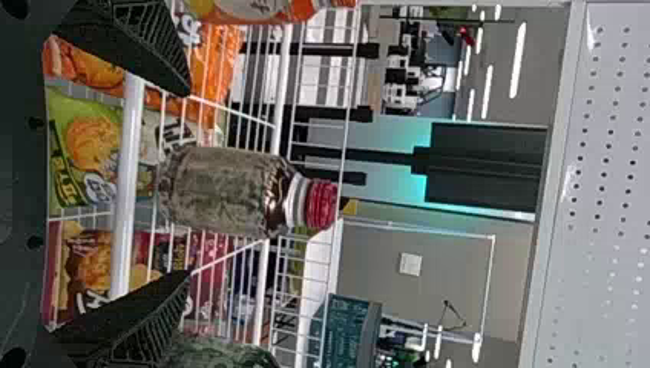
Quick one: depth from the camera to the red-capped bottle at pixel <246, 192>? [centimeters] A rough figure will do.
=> about 23 cm
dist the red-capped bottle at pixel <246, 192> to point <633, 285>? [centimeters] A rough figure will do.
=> about 43 cm
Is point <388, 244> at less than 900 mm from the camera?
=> no
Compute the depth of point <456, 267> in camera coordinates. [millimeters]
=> about 1934 mm
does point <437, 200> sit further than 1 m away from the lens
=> yes
